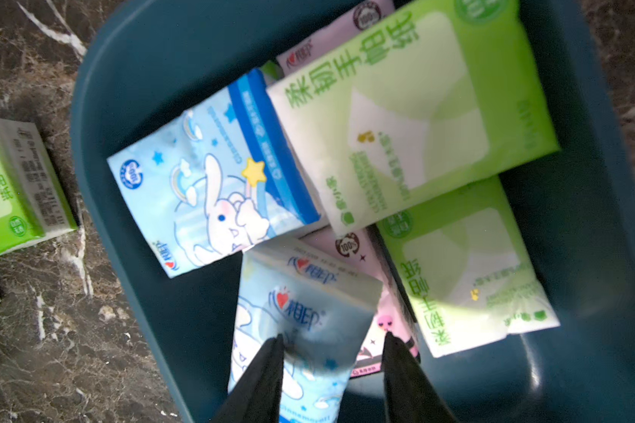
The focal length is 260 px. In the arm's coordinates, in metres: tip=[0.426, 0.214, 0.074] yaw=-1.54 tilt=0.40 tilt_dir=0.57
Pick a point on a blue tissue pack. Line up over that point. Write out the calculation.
Blue tissue pack: pixel (305, 314)
Going straight down, the gripper lands at: (331, 346)
Gap right in the image ≈ -0.009 m
Gap up in the image ≈ 0.013 m
Image right, in the arm's axes = (cos(yaw), sin(yaw)) = (cos(-1.54), sin(-1.54)) = (0.031, -1.000)
Image up, in the arm's axes = (-sin(yaw), cos(yaw)) = (1.000, 0.031)
Move = gap right * image right + gap up * image up = -0.009 * (0.031, -1.000) + 0.013 * (1.000, 0.031) = (0.013, 0.009) m
New position = tip + move = (0.426, 0.214) + (0.013, 0.009) = (0.439, 0.223) m
Length of the move = sqrt(0.013^2 + 0.009^2) = 0.016 m
Lined up before moving (within 0.02 m)? 0.016 < 0.02, so yes
